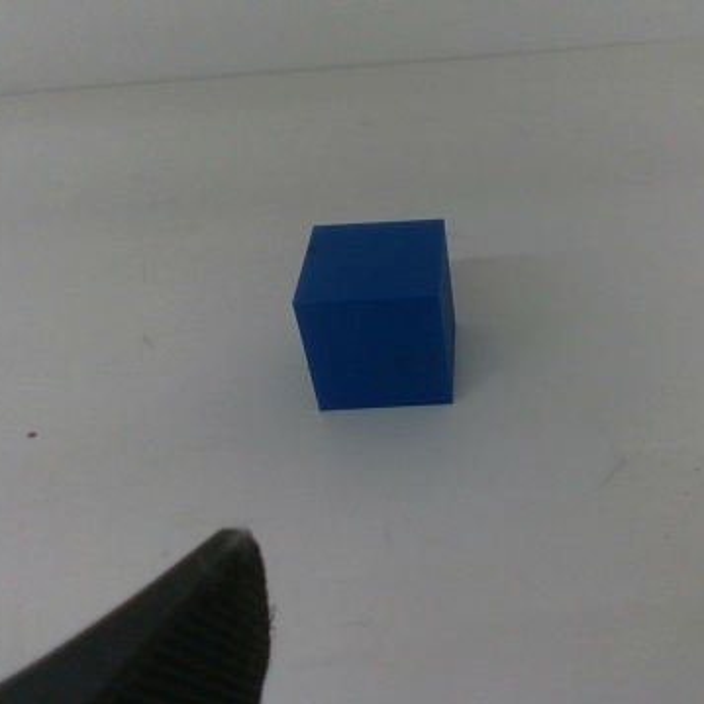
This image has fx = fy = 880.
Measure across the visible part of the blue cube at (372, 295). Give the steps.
Actual size ≈ 6.9 cm
Edge pixels: (369, 224), (378, 407)
Size in the image = sqrt((378 - 369)^2 + (407 - 224)^2) = 183 px
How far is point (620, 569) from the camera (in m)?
0.269
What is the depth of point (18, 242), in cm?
44.9
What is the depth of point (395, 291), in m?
0.303
